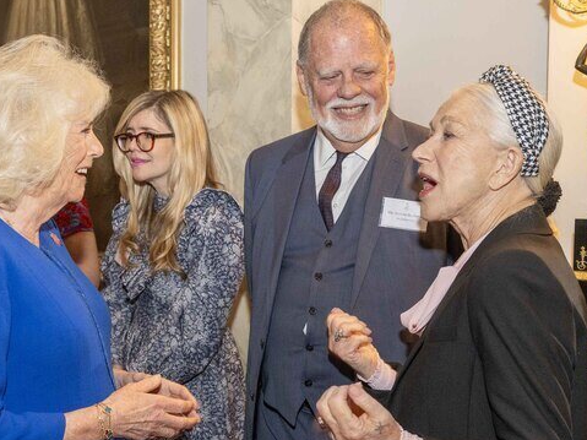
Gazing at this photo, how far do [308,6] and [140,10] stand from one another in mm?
1054

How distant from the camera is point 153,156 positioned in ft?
9.44

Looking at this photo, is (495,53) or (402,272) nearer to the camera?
(402,272)

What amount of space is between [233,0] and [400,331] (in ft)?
6.09

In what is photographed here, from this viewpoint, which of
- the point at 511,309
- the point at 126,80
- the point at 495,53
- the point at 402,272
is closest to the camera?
the point at 511,309

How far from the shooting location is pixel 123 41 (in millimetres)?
4361

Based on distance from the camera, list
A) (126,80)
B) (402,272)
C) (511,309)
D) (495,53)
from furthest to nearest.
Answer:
(126,80)
(495,53)
(402,272)
(511,309)

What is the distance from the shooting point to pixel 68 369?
1.73 meters

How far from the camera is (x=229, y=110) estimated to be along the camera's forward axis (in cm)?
379

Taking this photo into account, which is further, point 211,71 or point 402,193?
point 211,71

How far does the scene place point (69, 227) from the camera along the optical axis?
12.3ft

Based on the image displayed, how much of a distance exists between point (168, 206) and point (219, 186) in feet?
0.78

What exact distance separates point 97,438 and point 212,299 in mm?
1050

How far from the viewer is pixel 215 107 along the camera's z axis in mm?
3847

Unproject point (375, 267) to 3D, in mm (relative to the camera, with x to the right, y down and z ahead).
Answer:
(241, 144, 2603)

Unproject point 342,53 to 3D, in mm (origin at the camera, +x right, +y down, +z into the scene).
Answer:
(149, -525, 2764)

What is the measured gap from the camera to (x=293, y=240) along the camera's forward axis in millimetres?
2734

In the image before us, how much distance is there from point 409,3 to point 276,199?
4.82ft

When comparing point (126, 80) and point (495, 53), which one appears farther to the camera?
point (126, 80)

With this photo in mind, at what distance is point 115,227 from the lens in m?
3.03

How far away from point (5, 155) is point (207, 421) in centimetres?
140

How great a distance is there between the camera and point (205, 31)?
397cm

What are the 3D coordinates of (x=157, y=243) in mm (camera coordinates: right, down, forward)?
(-451, 77, 2804)
